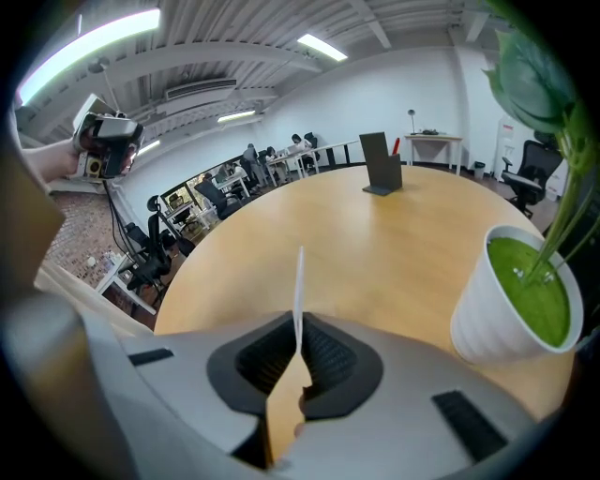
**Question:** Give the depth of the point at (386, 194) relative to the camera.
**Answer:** 33.6 centimetres

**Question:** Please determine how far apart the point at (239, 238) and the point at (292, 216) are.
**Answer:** 16.8 centimetres

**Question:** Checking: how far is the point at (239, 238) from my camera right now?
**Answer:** 39.7 centimetres

